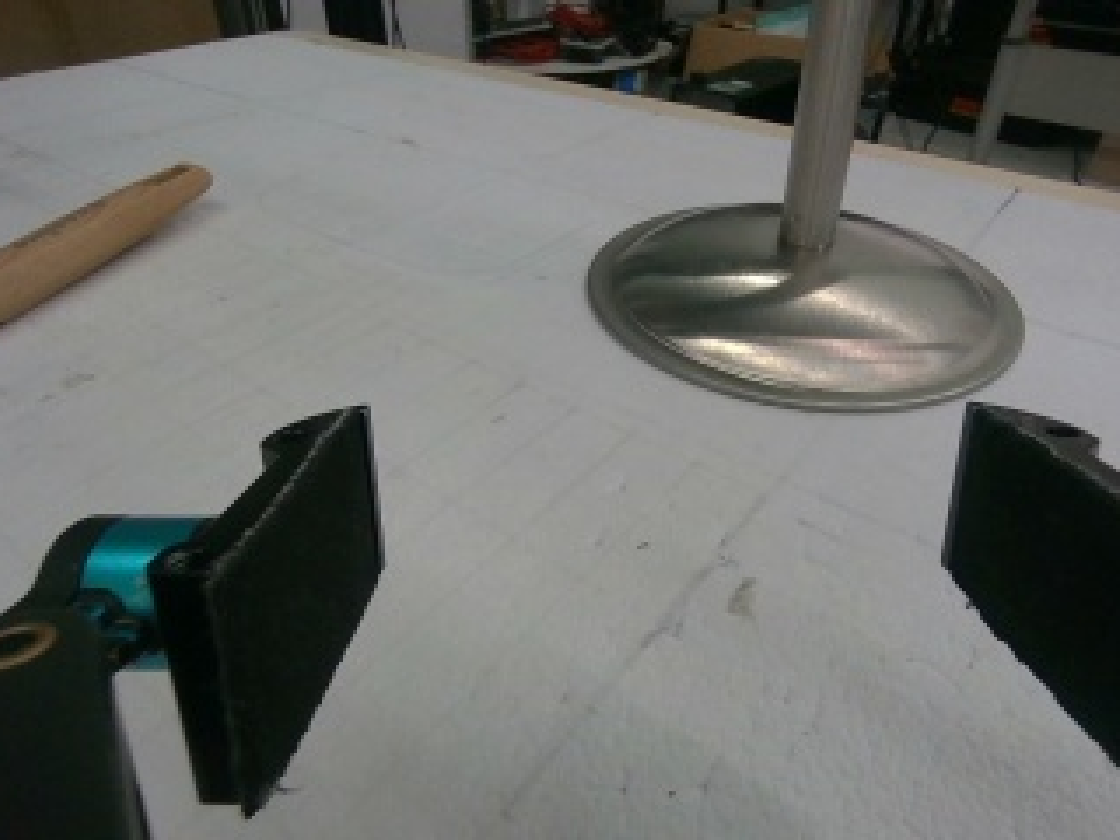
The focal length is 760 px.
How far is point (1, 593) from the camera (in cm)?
16.0
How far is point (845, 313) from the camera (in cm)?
24.1
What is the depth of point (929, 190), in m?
0.350
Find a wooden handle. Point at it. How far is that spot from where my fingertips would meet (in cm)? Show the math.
Where the fingertips would meet: at (644, 463), depth ≈ 11.2 cm
Wooden handle: at (26, 271), depth ≈ 25.2 cm
Ahead = object depth - fingertip depth = 25.2 - 11.2 = 14.0 cm
Right of the fingertips ≈ -19.5 cm
Down from the fingertips ≈ -5.6 cm
Distance = √(ahead² + right² + down²) = √(14.0² + (-19.5)² + (-5.6)²) = 24.6 cm
